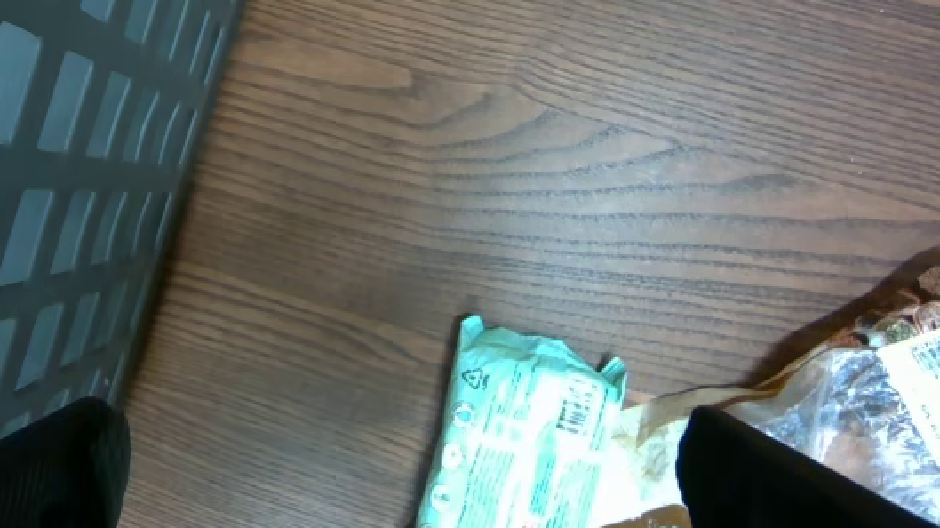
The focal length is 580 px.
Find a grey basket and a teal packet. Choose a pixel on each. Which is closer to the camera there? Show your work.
Grey basket: pixel (31, 24), depth: about 13.0 cm
Teal packet: pixel (532, 408), depth: about 25.7 cm
Depths: 13.0 < 25.7
Closer: grey basket
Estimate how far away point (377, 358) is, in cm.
28.5
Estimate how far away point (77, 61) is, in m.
0.153
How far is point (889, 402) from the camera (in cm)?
23.5
